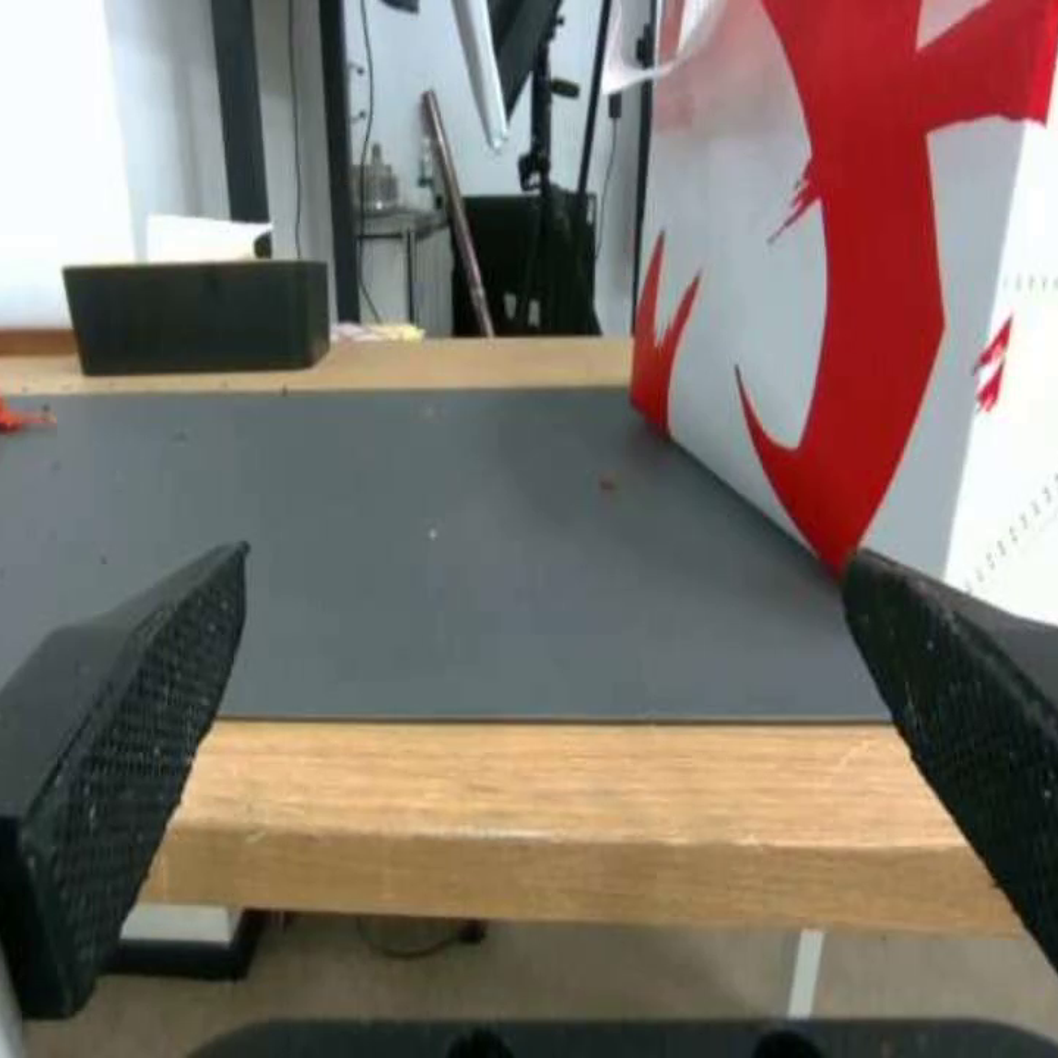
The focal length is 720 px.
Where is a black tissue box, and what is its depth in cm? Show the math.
Pixel: (199, 313)
Edges: (72, 320), (328, 313)
Apparent size = sqrt((328 - 72)^2 + (320 - 313)^2) = 256 px
Physical size ≈ 23.6 cm
Depth = focal length * physical size / apparent size = 720 * 23.6 / 256 = 66.4 cm
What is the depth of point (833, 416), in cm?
28.6
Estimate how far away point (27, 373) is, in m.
0.702
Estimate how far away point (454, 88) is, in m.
2.500
